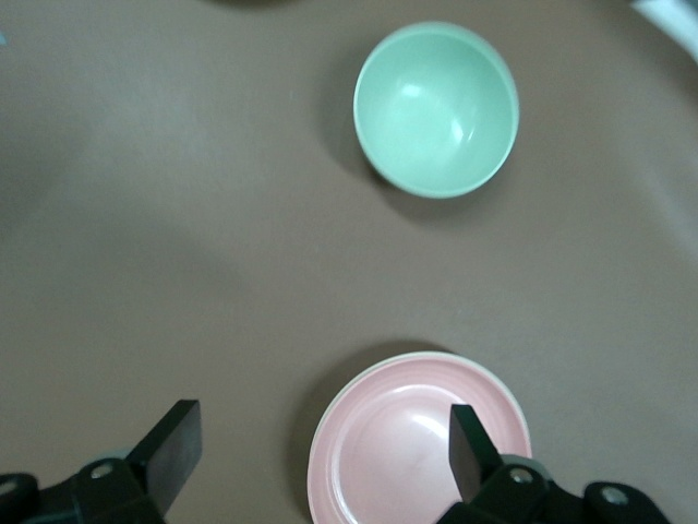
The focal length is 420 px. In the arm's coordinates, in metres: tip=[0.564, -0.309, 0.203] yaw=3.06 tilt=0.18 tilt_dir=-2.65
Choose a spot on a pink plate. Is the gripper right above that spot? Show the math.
Pink plate: at (378, 469)
Spot straight below the gripper: (306, 340)
Gap right in the picture ≈ 0.059 m
Gap up in the picture ≈ -0.112 m
Picture right, in the arm's axes = (cos(yaw), sin(yaw)) = (cos(3.06), sin(3.06)) = (-0.997, 0.082)
Picture up, in the arm's axes = (-sin(yaw), cos(yaw)) = (-0.082, -0.997)
Move = gap right * picture right + gap up * picture up = 0.059 * (-0.997, 0.082) + (-0.112) * (-0.082, -0.997) = (-0.050, 0.117) m
New position = tip + move = (0.564, -0.309) + (-0.050, 0.117) = (0.514, -0.192) m
Length of the move = sqrt((-0.050)^2 + 0.117^2) = 0.127 m
Lined up (within 0.02 m)? 0.127 >= 0.02, so no
